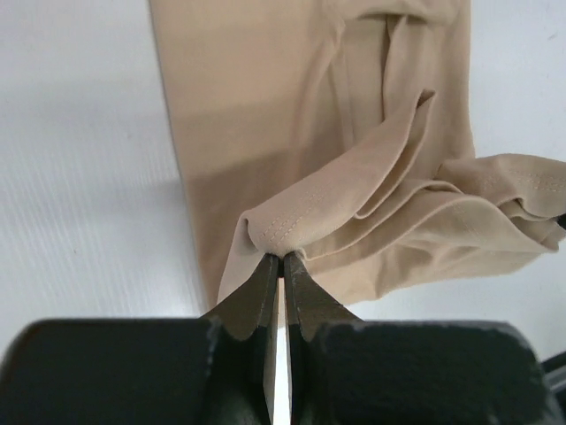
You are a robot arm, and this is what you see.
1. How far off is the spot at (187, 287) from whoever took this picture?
Approx. 25.3 cm.
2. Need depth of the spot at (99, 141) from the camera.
Approx. 22.2 cm.
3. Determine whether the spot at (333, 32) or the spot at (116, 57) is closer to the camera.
The spot at (116, 57).
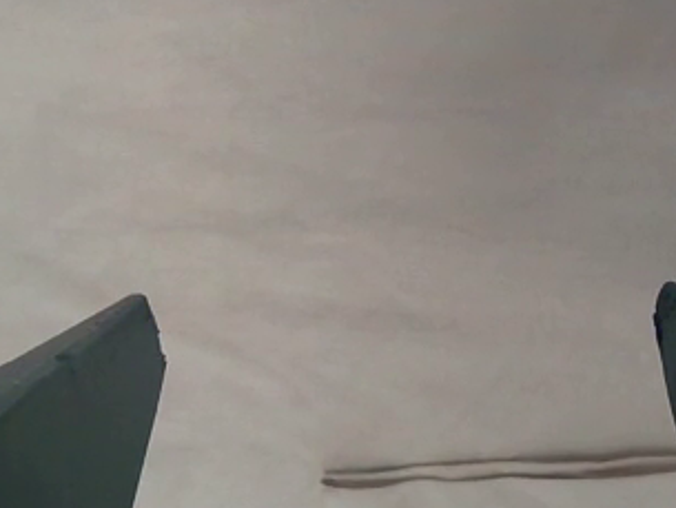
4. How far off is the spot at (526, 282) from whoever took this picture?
Approx. 26.9 cm.
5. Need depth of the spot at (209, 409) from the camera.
Approx. 33.9 cm.
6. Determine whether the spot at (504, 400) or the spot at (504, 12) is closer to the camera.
The spot at (504, 12).
